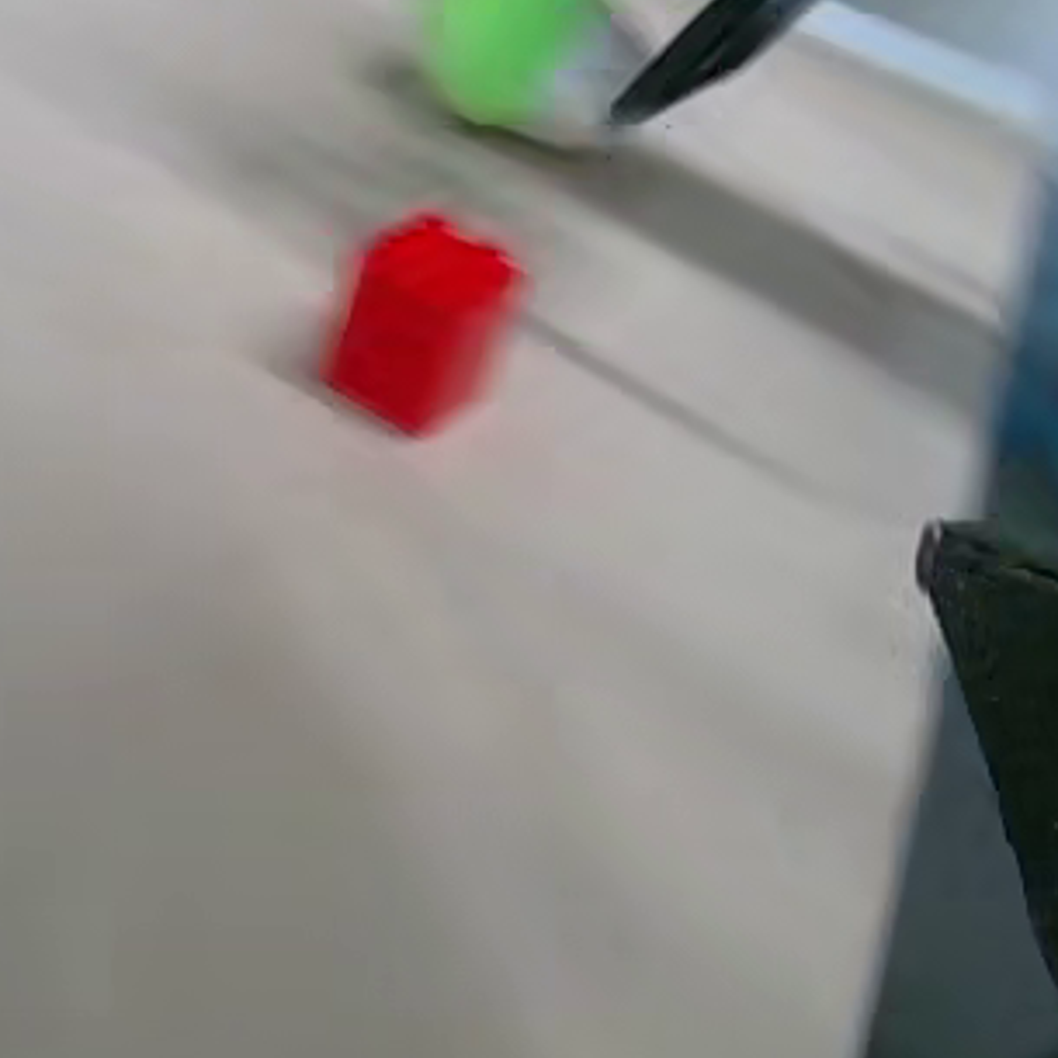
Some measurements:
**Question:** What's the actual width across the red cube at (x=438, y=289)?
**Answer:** 3.5 centimetres

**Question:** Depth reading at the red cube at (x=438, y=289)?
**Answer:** 29.8 centimetres

